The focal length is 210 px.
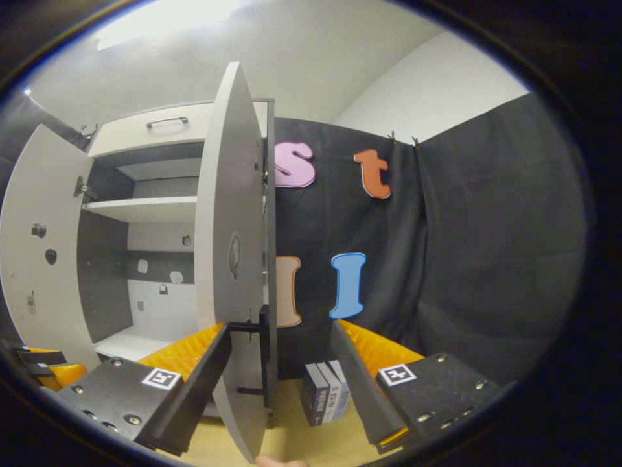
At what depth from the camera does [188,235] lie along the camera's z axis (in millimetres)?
626

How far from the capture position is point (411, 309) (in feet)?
2.81

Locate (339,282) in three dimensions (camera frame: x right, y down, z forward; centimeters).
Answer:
(11.7, 22.1, 80.9)

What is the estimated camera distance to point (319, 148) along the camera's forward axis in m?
0.85

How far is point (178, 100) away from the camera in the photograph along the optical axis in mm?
1218

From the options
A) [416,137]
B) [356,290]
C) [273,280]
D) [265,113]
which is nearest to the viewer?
[273,280]

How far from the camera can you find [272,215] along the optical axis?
38.9 cm

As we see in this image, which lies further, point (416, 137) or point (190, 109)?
point (416, 137)

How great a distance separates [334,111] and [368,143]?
1.29m

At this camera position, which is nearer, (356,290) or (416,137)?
(356,290)

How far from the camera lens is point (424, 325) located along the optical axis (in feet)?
2.58

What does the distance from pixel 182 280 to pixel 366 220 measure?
2.515 ft

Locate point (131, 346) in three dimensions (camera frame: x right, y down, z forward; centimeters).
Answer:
(-51.1, 38.4, 34.8)

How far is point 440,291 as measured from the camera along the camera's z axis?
30.11 inches

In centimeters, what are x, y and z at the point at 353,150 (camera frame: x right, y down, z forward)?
(21.0, -43.4, 89.0)

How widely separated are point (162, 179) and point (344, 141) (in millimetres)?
806

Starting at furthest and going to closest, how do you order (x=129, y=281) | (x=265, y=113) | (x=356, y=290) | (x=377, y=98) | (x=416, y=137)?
(x=377, y=98) > (x=416, y=137) > (x=356, y=290) > (x=129, y=281) > (x=265, y=113)

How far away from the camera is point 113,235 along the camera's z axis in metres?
0.44

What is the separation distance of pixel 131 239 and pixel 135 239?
0.057 ft

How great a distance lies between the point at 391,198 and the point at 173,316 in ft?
3.46

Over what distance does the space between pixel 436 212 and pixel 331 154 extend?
563mm

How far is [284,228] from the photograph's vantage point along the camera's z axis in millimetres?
782

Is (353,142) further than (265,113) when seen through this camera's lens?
Yes
